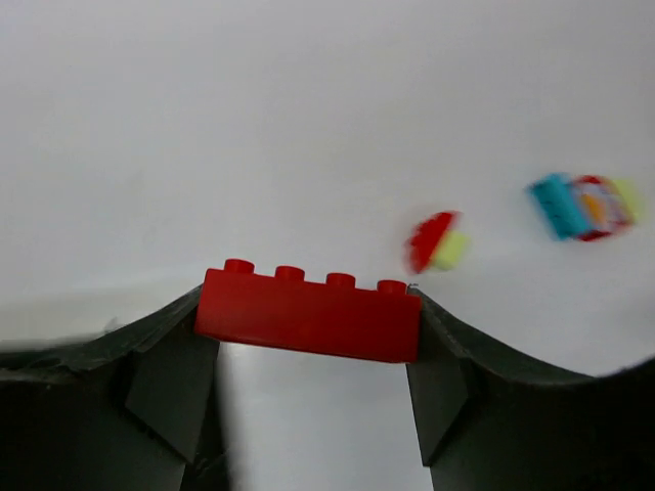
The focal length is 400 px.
the point at x=96, y=231 distance from lens (cm) = 36.5
estimated 3D distance, the point at x=476, y=234 to the point at x=15, y=272 (cm) = 42.8
real distance the point at x=481, y=223 to the point at x=194, y=137 (cm) = 29.7
camera range to the point at x=77, y=98 (cm) = 39.1
the point at x=276, y=95 z-depth (cm) = 41.1
the point at x=481, y=223 camera distance (cm) = 40.2
measured distance the point at x=96, y=231 to the point at x=276, y=95 (cm) = 21.8
